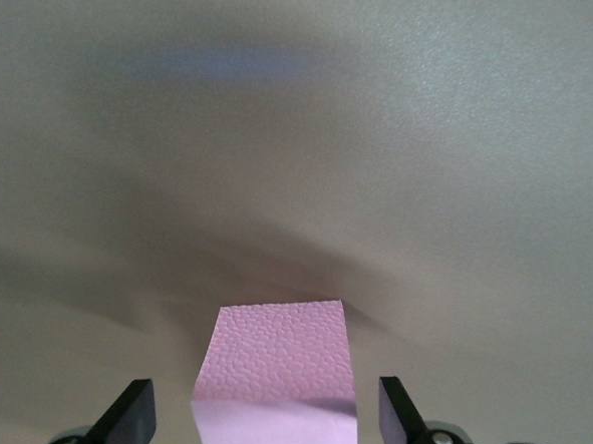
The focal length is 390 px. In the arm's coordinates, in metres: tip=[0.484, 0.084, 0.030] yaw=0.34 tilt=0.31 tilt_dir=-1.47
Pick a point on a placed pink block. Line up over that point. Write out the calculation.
Placed pink block: pixel (274, 403)
Spot straight below the gripper: (267, 383)
Gap right in the image: about 0.006 m
Gap up in the image: about 0.018 m (measured in the arm's xy plane; from this camera angle, the point appears below the landing spot)
Image right, in the arm's axes = (cos(yaw), sin(yaw)) = (cos(0.34), sin(0.34)) = (0.943, 0.333)
Image up, in the arm's axes = (-sin(yaw), cos(yaw)) = (-0.333, 0.943)
Move = gap right * image right + gap up * image up = 0.006 * (0.943, 0.333) + 0.018 * (-0.333, 0.943) = (0.000, 0.019) m
Goal = tip + move = (0.484, 0.084) + (0.000, 0.019) = (0.484, 0.103) m
Length of the move = sqrt(0.000^2 + 0.019^2) = 0.019 m
Lined up before moving (within 0.02 m)? 0.019 < 0.02, so yes
